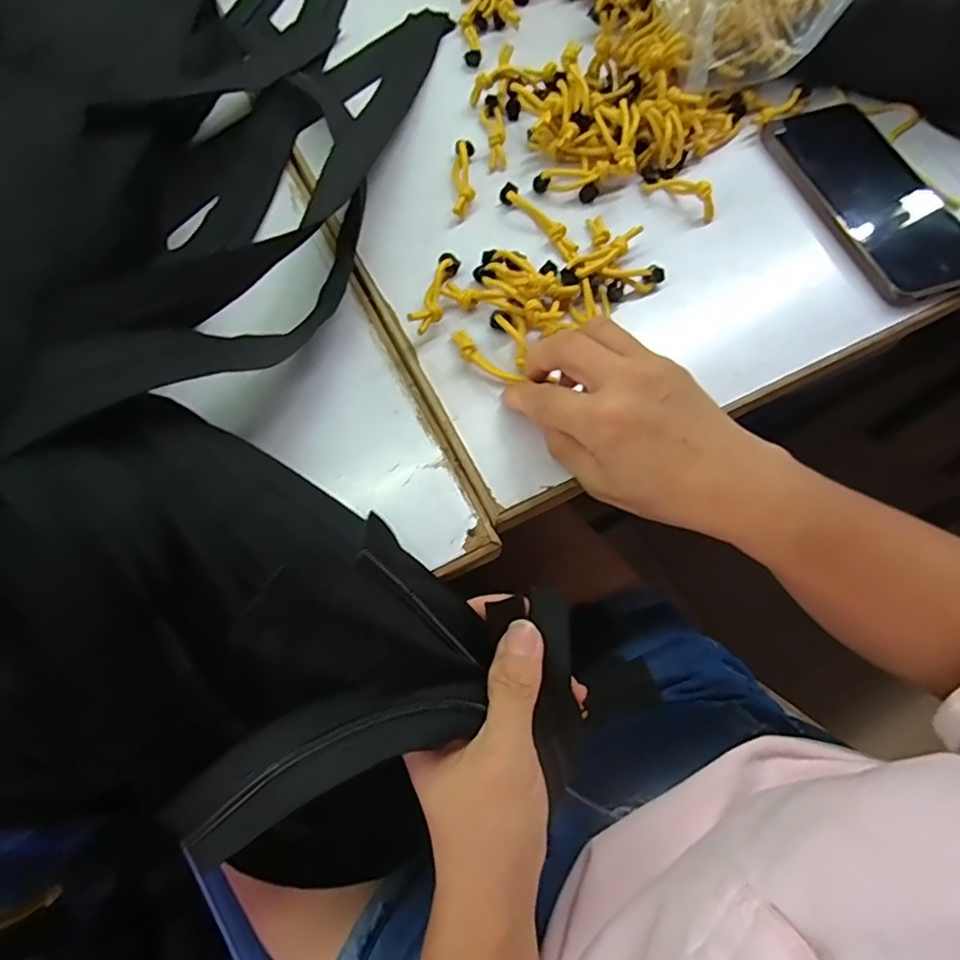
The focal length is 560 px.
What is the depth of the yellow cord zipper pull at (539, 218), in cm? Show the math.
Endpoints: (504, 186), (577, 255)
Real size ≈ 6.3 cm
Size in the image = √((577 − 504)² + (255 − 186)²) = 100 px
Distance = focal length × real size ÷ size in the image = 560 × 6.3 ÷ 100 = 35.3 cm
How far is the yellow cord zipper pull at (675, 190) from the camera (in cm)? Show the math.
Endpoints: (643, 182), (713, 219)
Real size ≈ 5.2 cm
Size in the image = √((713 − 643)² + (219 − 182)²) = 79 px
Distance = focal length × real size ÷ size in the image = 560 × 5.2 ÷ 79 = 36.9 cm
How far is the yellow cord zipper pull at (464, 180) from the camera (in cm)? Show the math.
Endpoints: (461, 139), (463, 219)
Real size ≈ 5.2 cm
Size in the image = √((463 − 461)² + (219 − 139)²) = 80 px
Distance = focal length × real size ÷ size in the image = 560 × 5.2 ÷ 80 = 36.4 cm
